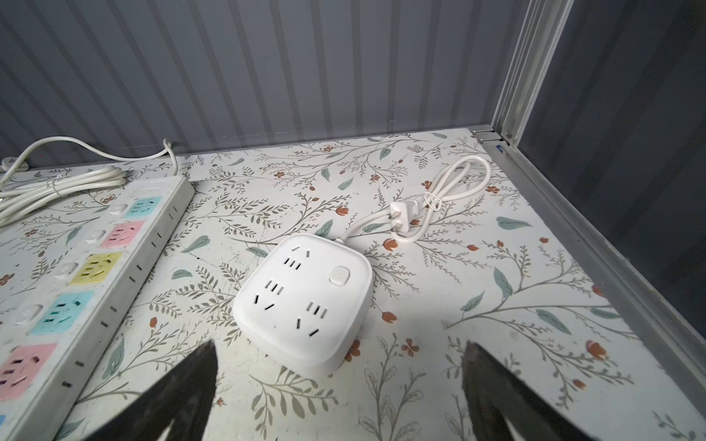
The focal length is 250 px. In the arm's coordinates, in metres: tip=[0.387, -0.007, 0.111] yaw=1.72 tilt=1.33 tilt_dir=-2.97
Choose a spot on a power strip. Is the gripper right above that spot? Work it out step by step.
Power strip: at (57, 334)
Spot straight below the gripper: (349, 424)
Error right in the image: about -0.232 m
Error up in the image: about 0.054 m
Image right, in the arm's axes = (cos(yaw), sin(yaw)) = (cos(1.72), sin(1.72)) = (-0.149, 0.989)
Image up, in the arm's axes = (-sin(yaw), cos(yaw)) = (-0.989, -0.149)
Move = error right * image right + error up * image up = -0.232 * (-0.149, 0.989) + 0.054 * (-0.989, -0.149) = (-0.019, -0.237) m
New position = tip + move = (0.387, -0.007) + (-0.019, -0.237) = (0.368, -0.244) m
Distance to move = sqrt((-0.019)^2 + (-0.237)^2) = 0.238 m
Lined up (within 0.02 m)? 0.238 >= 0.02, so no
